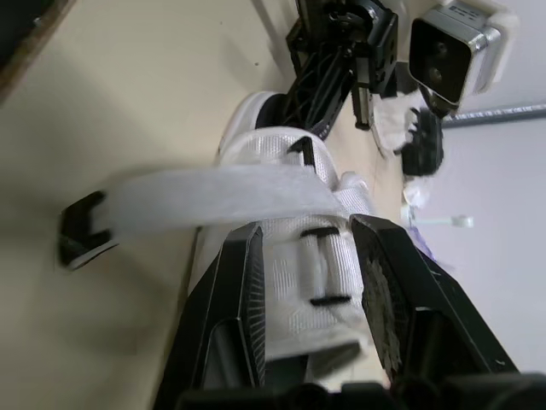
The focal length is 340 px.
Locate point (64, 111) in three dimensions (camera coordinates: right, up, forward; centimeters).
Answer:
(-6.5, 2.9, 10.2)

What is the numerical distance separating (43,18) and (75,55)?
0.012 m

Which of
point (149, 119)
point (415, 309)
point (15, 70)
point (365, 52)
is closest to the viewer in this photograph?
point (415, 309)

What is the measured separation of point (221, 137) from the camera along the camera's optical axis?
169 millimetres

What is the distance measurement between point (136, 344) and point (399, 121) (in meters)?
0.473

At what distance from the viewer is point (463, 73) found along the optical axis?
16.2 centimetres

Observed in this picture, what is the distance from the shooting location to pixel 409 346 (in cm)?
6.4

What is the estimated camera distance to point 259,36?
0.198 meters

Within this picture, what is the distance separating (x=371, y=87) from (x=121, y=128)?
0.142 m

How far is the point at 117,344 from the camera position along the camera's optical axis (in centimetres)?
12.0

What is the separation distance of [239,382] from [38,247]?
73 millimetres

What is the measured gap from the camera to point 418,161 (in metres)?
0.647

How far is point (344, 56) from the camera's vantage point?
18.6 cm

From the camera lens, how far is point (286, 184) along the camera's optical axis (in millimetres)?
105

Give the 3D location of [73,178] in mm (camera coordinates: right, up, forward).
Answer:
(-63, 9, 105)

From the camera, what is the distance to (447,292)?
0.211 ft

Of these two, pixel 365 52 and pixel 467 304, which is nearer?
pixel 467 304

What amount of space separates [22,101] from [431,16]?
178mm

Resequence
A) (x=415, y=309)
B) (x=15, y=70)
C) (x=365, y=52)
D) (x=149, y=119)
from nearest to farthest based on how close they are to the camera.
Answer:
(x=415, y=309)
(x=15, y=70)
(x=149, y=119)
(x=365, y=52)

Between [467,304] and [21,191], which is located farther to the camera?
[21,191]

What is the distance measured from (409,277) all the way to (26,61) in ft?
0.374

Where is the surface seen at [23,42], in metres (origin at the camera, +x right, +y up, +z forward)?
(-0.070, 0.046, 0.092)
